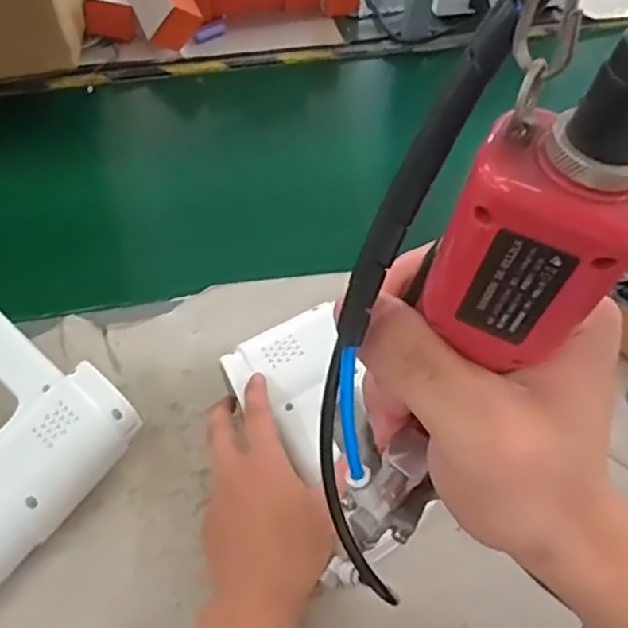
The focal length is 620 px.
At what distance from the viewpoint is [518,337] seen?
16.4cm

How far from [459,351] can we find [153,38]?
78.2 centimetres

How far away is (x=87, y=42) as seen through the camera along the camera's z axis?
2.739ft

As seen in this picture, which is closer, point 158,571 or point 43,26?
point 158,571

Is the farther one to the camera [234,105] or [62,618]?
[234,105]

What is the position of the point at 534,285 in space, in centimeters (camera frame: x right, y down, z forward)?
(5.2, -0.7, 14.8)

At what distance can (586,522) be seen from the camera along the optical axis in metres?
0.199

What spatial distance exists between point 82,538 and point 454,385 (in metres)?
0.370

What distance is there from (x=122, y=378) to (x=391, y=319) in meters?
0.390

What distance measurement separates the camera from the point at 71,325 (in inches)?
21.42

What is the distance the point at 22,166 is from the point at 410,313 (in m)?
0.815

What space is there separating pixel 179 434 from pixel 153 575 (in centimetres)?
10.5

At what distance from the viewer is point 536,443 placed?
17.5 centimetres

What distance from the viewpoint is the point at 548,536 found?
0.195 meters

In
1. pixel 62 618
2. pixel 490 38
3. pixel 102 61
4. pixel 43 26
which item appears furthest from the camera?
pixel 102 61

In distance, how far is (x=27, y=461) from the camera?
413mm

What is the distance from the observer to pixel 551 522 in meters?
0.192

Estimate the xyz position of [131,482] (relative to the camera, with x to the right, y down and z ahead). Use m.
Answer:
(-0.140, 0.127, 0.477)

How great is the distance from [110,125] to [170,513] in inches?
23.87

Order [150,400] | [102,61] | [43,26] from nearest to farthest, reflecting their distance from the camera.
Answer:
[150,400] < [43,26] < [102,61]

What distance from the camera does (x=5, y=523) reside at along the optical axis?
0.399m

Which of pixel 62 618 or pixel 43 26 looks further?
pixel 43 26

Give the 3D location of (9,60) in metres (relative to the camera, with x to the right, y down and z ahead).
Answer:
(-0.369, -0.307, 0.704)
